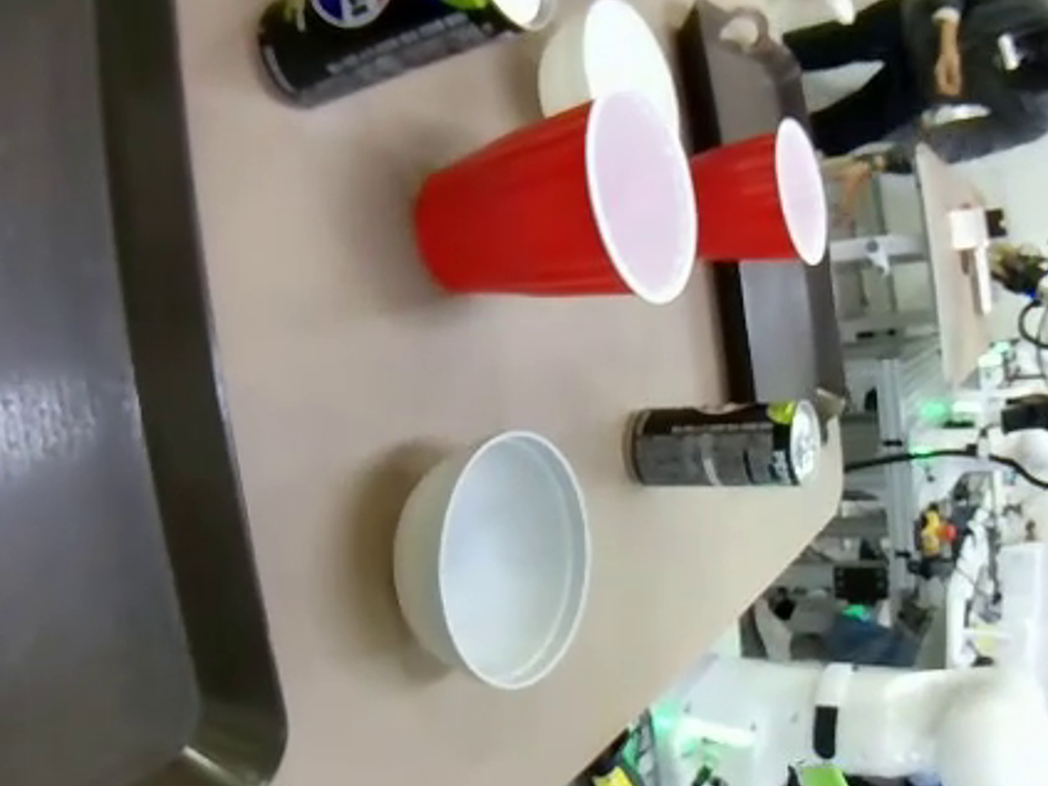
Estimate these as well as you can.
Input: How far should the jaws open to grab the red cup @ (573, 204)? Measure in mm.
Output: About 77 millimetres
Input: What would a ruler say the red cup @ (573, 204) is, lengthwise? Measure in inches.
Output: About 5.0 inches
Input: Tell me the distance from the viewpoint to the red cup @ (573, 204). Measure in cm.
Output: About 34.4 centimetres
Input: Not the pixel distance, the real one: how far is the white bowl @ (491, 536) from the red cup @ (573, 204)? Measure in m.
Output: About 0.177 metres
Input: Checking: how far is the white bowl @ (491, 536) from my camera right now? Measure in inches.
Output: About 17.7 inches
